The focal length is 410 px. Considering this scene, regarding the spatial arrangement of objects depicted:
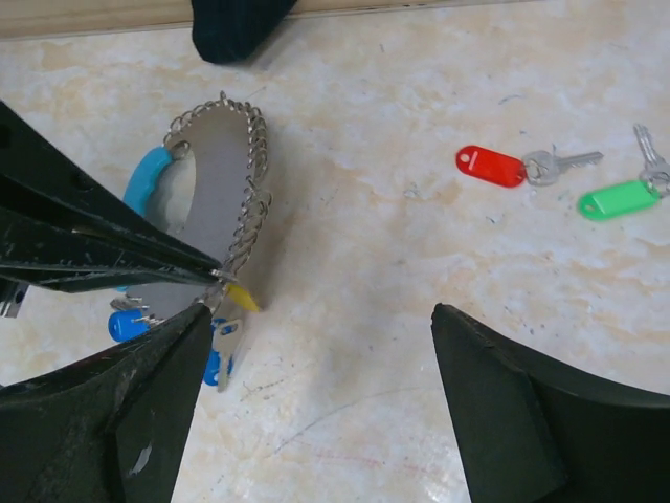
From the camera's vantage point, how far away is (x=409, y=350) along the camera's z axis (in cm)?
27.1

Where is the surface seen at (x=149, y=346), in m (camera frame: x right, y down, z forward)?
(-0.047, 0.023, 0.104)

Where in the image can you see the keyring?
(246, 189)

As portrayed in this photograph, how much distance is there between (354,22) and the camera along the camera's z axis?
321 mm

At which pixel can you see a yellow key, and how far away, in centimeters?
(244, 300), 27.3 centimeters

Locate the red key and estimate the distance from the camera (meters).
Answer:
(492, 166), 0.285 meters

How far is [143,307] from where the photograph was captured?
26.2cm

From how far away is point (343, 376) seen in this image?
0.273 metres

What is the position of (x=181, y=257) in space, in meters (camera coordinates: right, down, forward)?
(-0.075, 0.001, 0.201)

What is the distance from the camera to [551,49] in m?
0.298

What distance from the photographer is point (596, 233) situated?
271 mm

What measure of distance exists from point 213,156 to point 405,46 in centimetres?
16.8

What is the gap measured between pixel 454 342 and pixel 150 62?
0.338m

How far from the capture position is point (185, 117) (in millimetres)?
319

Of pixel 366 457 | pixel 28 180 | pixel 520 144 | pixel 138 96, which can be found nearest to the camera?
pixel 28 180

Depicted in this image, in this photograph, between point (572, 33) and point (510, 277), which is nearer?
point (510, 277)

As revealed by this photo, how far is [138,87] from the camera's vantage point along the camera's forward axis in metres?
0.333

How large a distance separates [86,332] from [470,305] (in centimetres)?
27.6

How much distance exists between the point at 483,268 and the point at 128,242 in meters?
0.214

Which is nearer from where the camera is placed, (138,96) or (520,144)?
(520,144)
